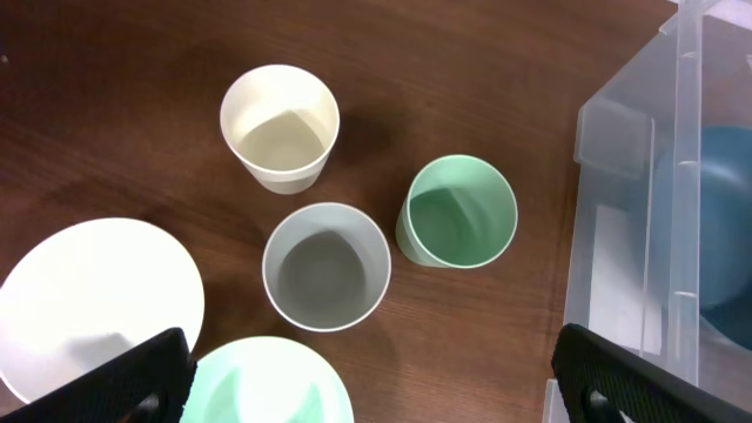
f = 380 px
If the green cup at 458,213 slid steadily leftward across the picture while the grey cup at 327,266 stayed put, would their side-to-side gap shrink at first?
Answer: yes
To crop the green cup at 458,213 out of this picture while leaving the grey cup at 327,266 in, which edge, left or right, should the crop come from?
Answer: right
Sliding the white bowl at 94,310 straight sideways out of the frame, which way is the longer trip, right or left?
Answer: right
Which side of the image, right or left, is nearer to the white bowl at 94,310?
Answer: left
